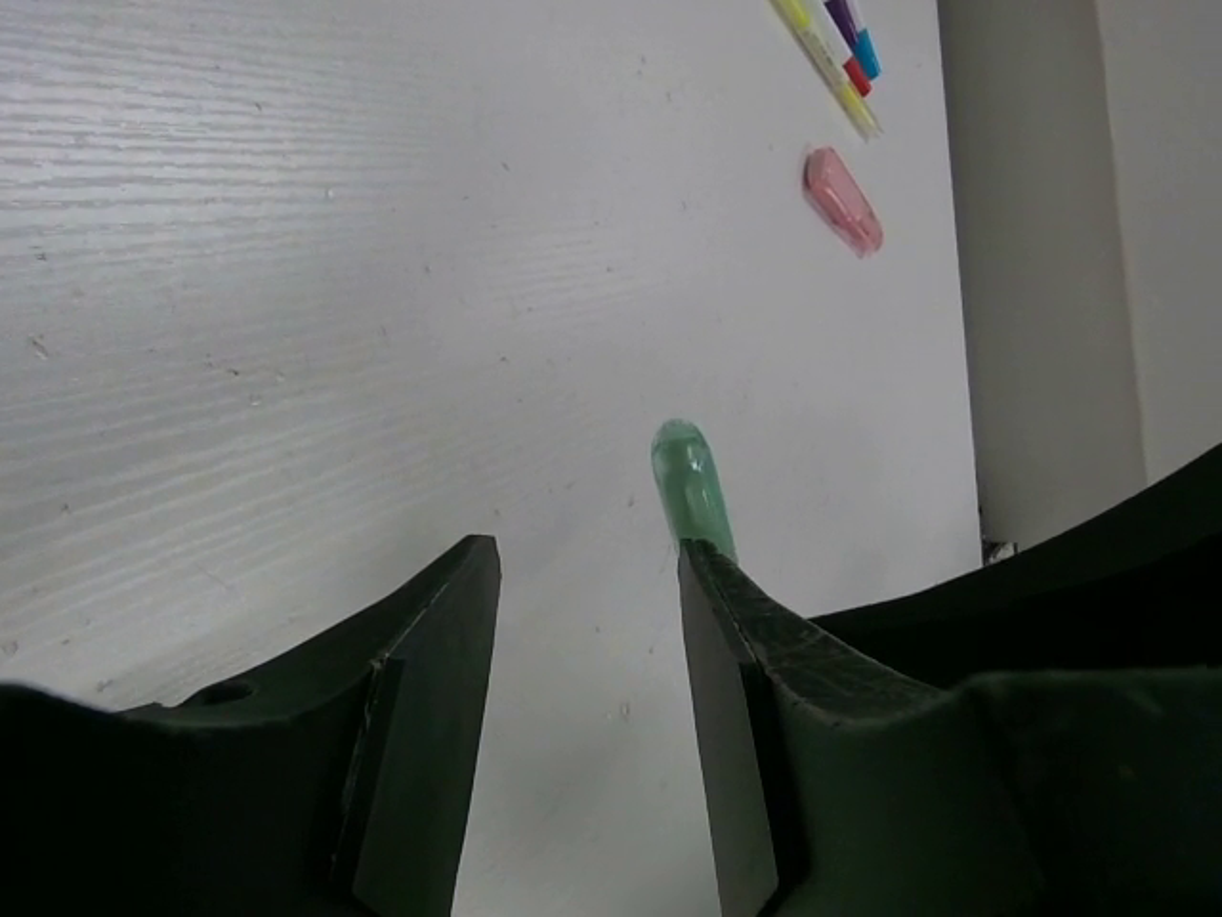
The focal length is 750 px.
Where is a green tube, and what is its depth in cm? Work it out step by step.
Location: (684, 469)
Edges: (662, 500), (720, 486)
Size in the image = √((720 − 662)² + (500 − 486)²) = 60 px
True size ≈ 1.3 cm
Distance from the camera = focal length × true size ÷ size in the image = 750 × 1.3 ÷ 60 = 16.2 cm
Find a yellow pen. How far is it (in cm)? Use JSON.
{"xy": [850, 104], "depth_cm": 43.2}
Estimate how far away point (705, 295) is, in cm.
33.6
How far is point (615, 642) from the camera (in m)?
0.296
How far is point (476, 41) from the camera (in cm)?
23.7
